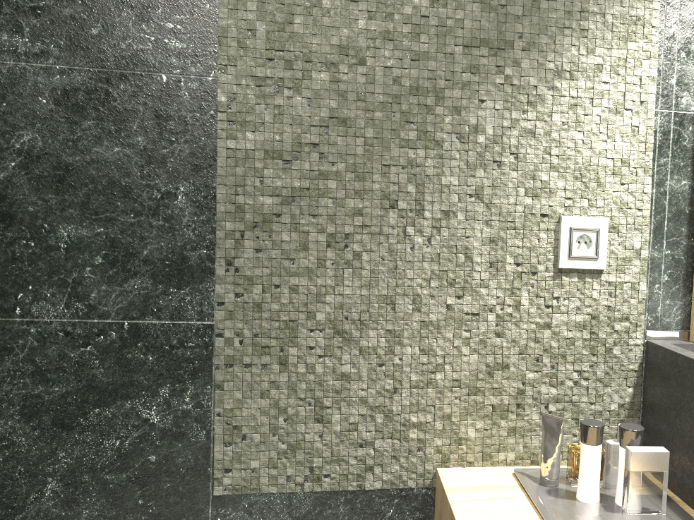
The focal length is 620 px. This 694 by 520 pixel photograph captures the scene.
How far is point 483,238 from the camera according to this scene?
1452mm

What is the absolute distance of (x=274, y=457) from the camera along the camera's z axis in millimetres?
1486

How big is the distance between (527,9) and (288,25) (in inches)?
22.0

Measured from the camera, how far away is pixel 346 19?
4.65 feet

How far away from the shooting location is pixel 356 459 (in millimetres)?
1490

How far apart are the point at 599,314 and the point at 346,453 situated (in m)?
0.71

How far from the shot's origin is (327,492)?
1496mm

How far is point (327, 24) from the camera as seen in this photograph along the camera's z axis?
4.66ft

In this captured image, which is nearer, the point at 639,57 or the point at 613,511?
the point at 613,511

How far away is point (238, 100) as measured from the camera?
1.43 meters

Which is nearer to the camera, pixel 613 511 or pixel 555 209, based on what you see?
pixel 613 511

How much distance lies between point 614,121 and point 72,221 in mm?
1270

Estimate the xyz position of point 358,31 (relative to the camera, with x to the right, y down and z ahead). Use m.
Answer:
(0.03, -0.52, 1.42)

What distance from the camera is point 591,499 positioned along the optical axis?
1.28m

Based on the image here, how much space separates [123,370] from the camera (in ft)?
4.83

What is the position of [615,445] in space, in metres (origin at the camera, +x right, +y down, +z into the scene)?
(3.81, 2.66, 8.38)

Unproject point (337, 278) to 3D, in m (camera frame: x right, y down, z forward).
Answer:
(-0.02, 0.04, 1.46)

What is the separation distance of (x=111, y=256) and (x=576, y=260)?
1071 mm

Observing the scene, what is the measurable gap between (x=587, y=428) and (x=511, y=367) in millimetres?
254

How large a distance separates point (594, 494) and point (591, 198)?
69 centimetres
